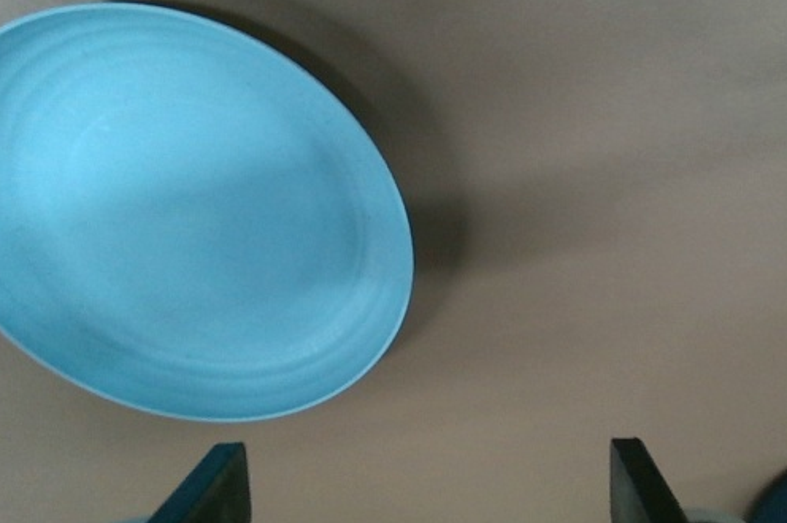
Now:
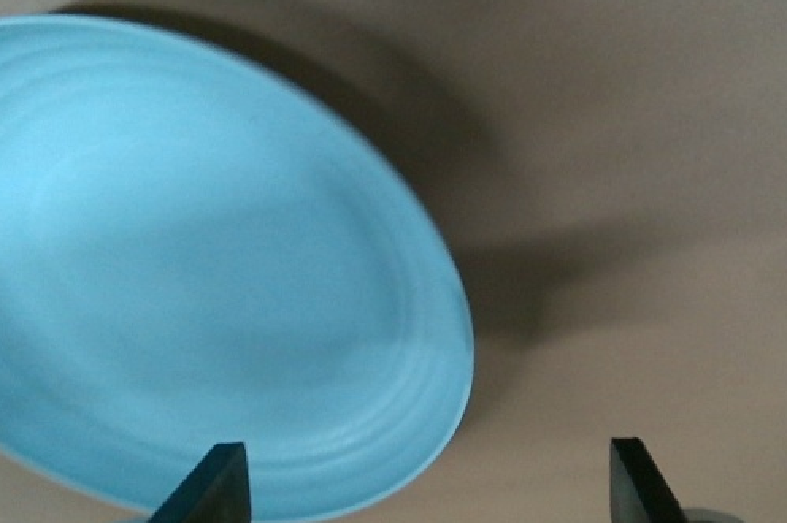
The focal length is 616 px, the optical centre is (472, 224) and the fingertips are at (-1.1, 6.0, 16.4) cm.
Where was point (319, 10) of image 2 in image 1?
[303, 6]
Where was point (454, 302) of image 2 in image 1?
[400, 246]
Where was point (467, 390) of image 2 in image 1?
[403, 313]
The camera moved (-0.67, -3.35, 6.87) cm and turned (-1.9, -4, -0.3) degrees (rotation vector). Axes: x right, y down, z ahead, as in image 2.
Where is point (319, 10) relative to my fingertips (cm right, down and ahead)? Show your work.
Match in image 1: (303, 6)
Lens distortion: small, but the parallax is too slight for a reliable depth
Depth ≈ 16.4 cm
Right of the camera = (x − centre x) × depth ÷ focal length = (319 − 472) × 16.4 ÷ 616 = -4.1 cm
Down from the camera = (y − centre y) × depth ÷ focal length = (10 − 224) × 16.4 ÷ 616 = -5.7 cm
From the fingertips = (right, down, depth) − fingertips = (-4.1, -5.7, 16.4) − (-1.1, 6.0, 16.4) = (-3.0, -11.7, 0.0) cm
Is that point where the fingertips would close? no
